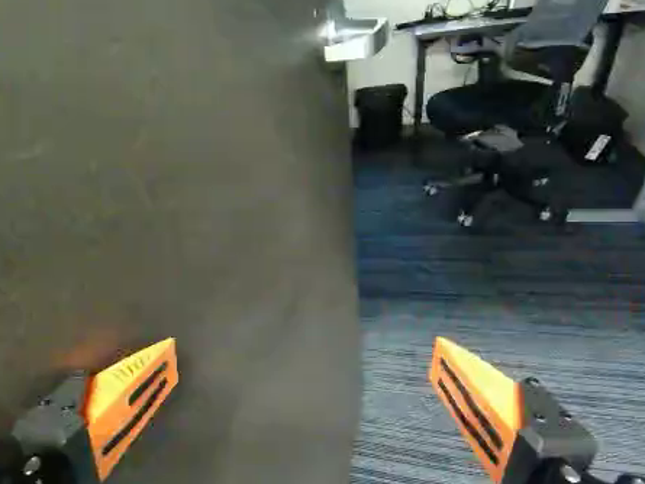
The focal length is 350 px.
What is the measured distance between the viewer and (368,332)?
1304mm

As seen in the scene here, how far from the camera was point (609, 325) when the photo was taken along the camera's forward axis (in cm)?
123.9

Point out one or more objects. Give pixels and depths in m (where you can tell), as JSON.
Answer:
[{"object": "desk", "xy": [629, 13], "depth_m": 1.914}, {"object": "door", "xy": [80, 168]}, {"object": "striped carpet", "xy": [455, 284], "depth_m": 1.477}, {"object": "office chair", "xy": [499, 107], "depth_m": 1.618}, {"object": "black bin", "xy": [379, 115], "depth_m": 2.680}, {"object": "metal handle", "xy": [357, 38]}]

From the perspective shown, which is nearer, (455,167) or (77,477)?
(77,477)

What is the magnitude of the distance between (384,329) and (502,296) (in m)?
0.486

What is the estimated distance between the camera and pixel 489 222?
1824 millimetres

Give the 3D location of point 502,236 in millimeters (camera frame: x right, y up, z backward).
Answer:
(843, 18, -1713)

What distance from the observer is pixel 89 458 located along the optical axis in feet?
0.350

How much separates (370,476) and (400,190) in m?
1.644

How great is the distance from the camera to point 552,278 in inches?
57.04

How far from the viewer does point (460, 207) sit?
6.441ft

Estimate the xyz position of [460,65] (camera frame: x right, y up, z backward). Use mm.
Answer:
(954, 1226, -2607)

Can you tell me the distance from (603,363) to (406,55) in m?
2.299

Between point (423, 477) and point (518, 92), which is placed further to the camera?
point (518, 92)

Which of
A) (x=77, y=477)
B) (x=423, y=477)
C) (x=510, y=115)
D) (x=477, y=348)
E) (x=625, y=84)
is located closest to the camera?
(x=77, y=477)

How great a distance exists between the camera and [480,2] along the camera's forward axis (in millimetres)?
2379

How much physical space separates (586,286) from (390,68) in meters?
2.014

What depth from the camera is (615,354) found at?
1.145m
